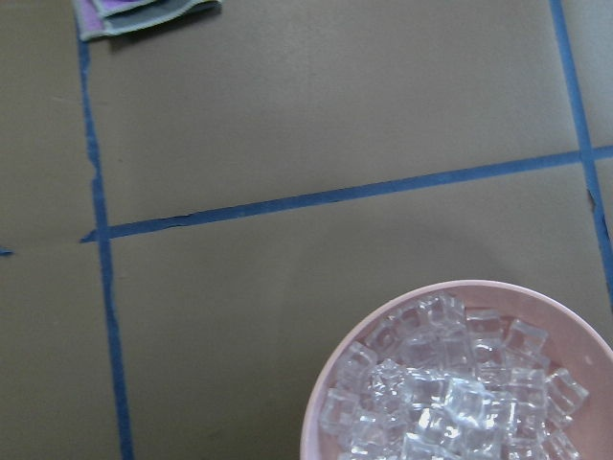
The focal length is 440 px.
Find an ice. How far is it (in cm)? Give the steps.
Pixel: (567, 395)
Opposite edges: (546, 412), (576, 382)
Apparent span = √((576 − 546)² + (412 − 382)²) = 42 px
Physical span ≈ 2.8 cm
Distance = focal length × physical span / apparent span = 440 × 2.8 / 42 = 29.3 cm
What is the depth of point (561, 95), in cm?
37.4
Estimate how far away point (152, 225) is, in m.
0.363
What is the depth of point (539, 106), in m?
0.373
